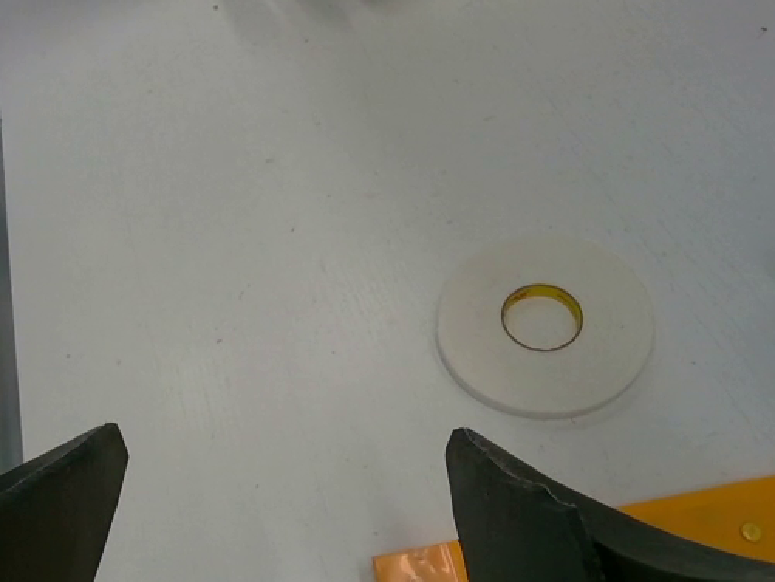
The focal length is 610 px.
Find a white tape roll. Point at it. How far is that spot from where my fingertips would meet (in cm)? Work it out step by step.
Where the fingertips would meet: pixel (284, 443), depth ≈ 14.9 cm
White tape roll: pixel (562, 370), depth ≈ 30.8 cm
Forward = object depth − fingertip depth = 30.8 − 14.9 = 15.9 cm
Right of the fingertips ≈ 13.5 cm
Down from the fingertips ≈ -1.9 cm
Straight-line distance = √(forward² + right² + down²) = √(15.9² + 13.5² + (-1.9)²) = 20.9 cm
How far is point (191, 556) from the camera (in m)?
0.313
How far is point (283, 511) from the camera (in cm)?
31.4
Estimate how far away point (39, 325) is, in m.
0.405
